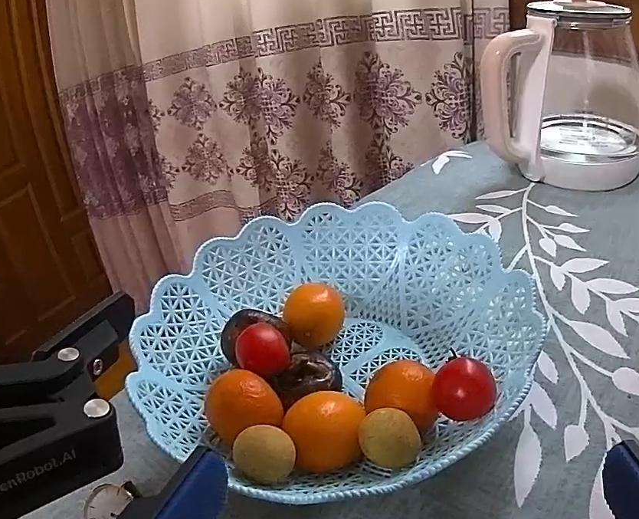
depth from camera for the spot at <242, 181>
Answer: The camera is 43.7 in from the spot at <242, 181>.
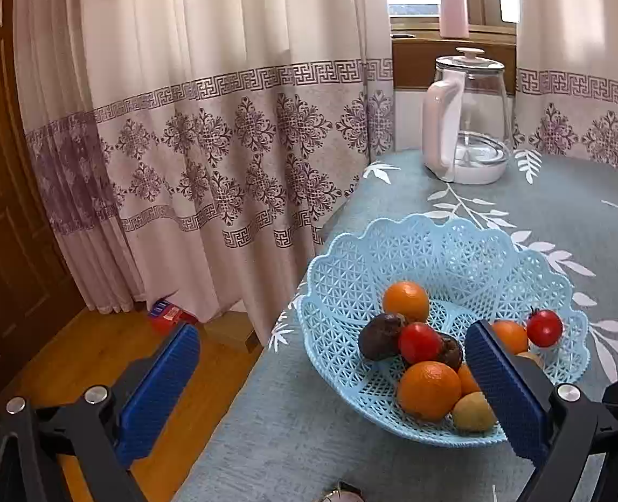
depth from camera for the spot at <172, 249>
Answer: The camera is 45.4 in from the spot at <172, 249>.
